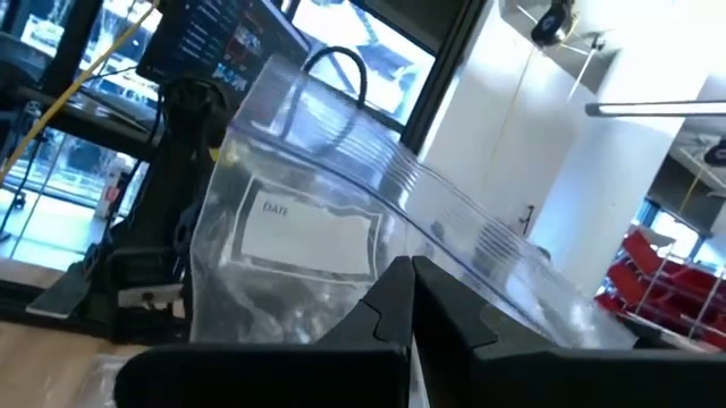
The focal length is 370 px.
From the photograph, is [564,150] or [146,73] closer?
[146,73]

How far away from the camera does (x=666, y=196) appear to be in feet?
11.636

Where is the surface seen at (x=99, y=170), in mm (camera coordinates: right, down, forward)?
(-2195, -305, 2991)

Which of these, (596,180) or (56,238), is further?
(596,180)

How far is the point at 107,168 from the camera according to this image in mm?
3039

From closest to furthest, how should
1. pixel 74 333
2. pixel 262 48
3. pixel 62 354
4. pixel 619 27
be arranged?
pixel 62 354, pixel 74 333, pixel 262 48, pixel 619 27

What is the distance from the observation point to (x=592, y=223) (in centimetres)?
311.7

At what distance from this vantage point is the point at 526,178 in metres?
3.376

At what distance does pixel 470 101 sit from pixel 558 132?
920mm

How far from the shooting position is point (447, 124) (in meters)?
3.143

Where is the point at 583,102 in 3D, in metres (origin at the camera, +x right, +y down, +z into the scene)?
(1.977, -0.957, 3.317)

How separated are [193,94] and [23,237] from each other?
8.030ft

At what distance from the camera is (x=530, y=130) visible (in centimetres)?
327.9

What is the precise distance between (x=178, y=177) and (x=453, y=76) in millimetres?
500

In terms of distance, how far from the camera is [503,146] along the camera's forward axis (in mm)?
3256

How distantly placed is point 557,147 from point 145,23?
3.400 m

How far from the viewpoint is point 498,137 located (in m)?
3.231

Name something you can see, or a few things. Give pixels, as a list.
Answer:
- white label [309,236]
